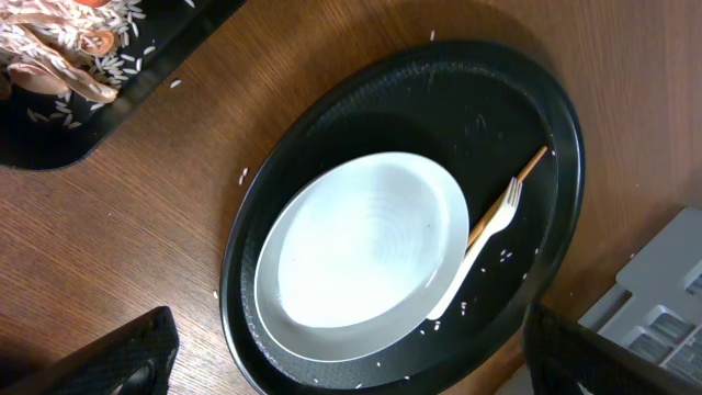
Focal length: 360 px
**Report the distance the black tray at x=459, y=103 lies ahead of the fingertips along the gripper's heading. Tell me briefly.**
That'd be 8.3 inches.

**To grab the black tray at x=459, y=103, do I steer left or right? Tell me briefly.**
The black tray at x=459, y=103? right.

**To center the gripper's aim on the black tray at x=459, y=103, which vertical direction in the camera picture? Tell me briefly.**
Move up in the image.

